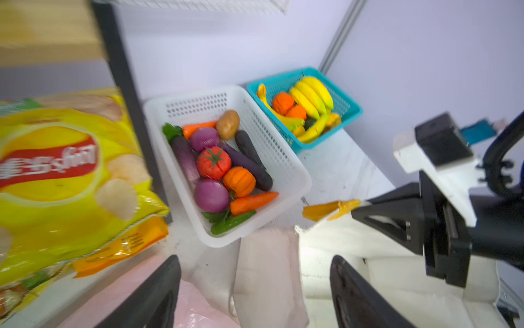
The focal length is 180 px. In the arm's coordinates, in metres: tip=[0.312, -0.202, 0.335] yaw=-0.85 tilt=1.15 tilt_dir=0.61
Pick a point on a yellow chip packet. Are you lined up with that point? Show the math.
Yellow chip packet: at (56, 170)
Where the gripper would land, going straight down: (213, 304)
Gap right in the picture ≈ -0.182 m
Gap up in the picture ≈ 0.091 m
Picture right, in the arm's axes = (cos(yaw), sin(yaw)) = (cos(-0.85), sin(-0.85)) = (0.660, -0.751)
Picture up, in the arm's axes = (-sin(yaw), cos(yaw)) = (0.751, 0.660)
Move = gap right × picture right + gap up × picture up = -0.182 × (0.660, -0.751) + 0.091 × (0.751, 0.660) = (-0.052, 0.197) m
Target = tip + move = (0.312, -0.202) + (-0.052, 0.197) = (0.260, -0.005) m
Distance to move = √((-0.052)² + 0.197²) = 0.204 m
Lined up (within 0.02 m)? 0.204 ≥ 0.02, so no
